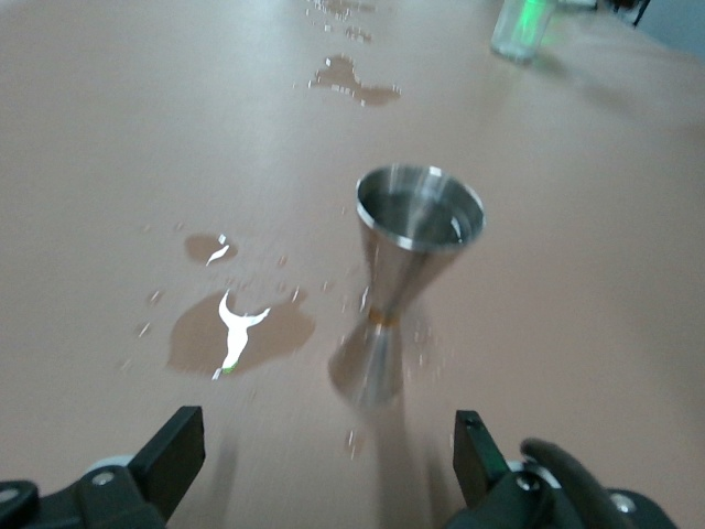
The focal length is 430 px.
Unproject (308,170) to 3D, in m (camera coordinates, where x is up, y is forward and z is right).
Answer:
(0.085, 0.367, -0.040)

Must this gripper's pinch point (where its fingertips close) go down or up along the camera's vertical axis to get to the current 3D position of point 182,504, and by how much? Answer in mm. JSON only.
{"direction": "down", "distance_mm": 38}

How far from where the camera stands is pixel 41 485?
17.7 cm

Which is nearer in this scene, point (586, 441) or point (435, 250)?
point (435, 250)

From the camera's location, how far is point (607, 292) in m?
0.314

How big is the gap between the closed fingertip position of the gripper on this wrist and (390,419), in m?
0.065

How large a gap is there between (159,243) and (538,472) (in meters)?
0.258

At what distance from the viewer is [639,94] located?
2.054 ft

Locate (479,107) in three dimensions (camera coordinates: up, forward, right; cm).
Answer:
(19.4, 51.1, 14.9)

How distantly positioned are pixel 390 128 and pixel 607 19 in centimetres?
82.9

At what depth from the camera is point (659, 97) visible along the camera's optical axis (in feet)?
2.069

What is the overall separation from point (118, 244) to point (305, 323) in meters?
0.136

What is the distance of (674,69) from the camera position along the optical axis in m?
0.736

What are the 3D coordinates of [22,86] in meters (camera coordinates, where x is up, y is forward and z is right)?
(0.170, 0.396, -0.311)

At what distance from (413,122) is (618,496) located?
418 millimetres

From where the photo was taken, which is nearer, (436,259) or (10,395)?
(436,259)

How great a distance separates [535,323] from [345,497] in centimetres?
16.8

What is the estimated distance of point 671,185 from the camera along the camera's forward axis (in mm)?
444

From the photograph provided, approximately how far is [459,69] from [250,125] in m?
0.338

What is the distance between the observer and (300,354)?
23.9 cm

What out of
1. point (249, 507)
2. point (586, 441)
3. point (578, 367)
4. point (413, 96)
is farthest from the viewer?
point (413, 96)

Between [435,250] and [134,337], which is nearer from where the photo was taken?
[435,250]

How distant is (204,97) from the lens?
0.430 metres

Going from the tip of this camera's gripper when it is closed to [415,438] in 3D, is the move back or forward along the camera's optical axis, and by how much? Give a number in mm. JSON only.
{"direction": "forward", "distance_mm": 51}

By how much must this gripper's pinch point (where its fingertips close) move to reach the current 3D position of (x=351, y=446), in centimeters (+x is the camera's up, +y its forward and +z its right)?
(-2.4, 4.3, 0.8)

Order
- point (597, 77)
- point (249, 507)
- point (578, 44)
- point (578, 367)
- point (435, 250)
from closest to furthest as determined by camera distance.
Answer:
point (435, 250)
point (249, 507)
point (578, 367)
point (597, 77)
point (578, 44)

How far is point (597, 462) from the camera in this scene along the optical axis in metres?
0.221
